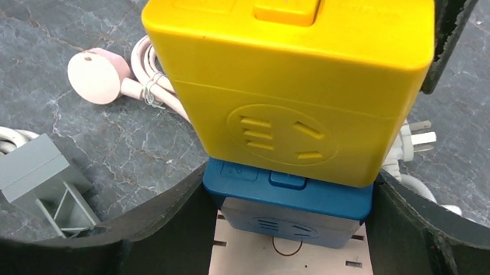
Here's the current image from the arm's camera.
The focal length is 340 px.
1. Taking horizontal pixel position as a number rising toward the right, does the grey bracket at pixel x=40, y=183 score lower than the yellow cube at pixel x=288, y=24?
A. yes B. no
A
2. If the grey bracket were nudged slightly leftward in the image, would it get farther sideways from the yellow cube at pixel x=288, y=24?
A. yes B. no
A
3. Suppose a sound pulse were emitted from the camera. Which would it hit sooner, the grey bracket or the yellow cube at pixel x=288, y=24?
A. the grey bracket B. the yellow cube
B
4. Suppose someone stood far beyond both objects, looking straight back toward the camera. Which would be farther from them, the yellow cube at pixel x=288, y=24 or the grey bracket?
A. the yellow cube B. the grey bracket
A
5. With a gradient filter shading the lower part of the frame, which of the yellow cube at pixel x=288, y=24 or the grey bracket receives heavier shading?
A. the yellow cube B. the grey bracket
B
